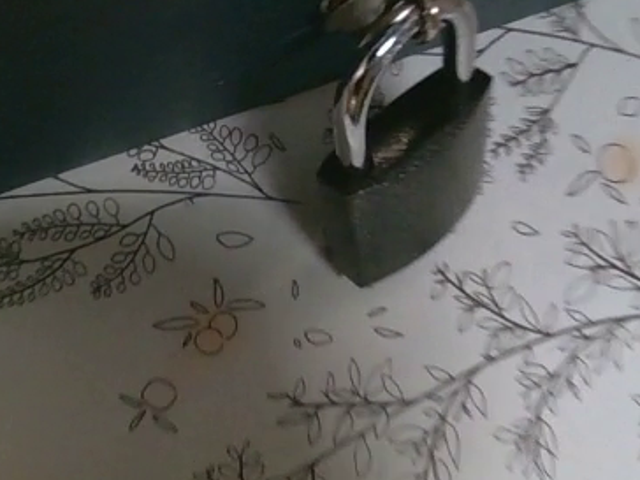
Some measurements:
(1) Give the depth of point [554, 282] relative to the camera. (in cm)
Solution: 14.6 cm
